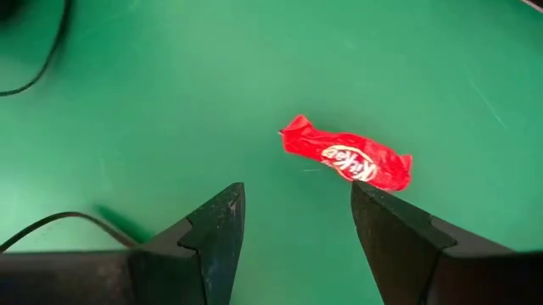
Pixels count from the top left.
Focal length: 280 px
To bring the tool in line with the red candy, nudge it right.
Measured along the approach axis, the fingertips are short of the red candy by 2.5 in.
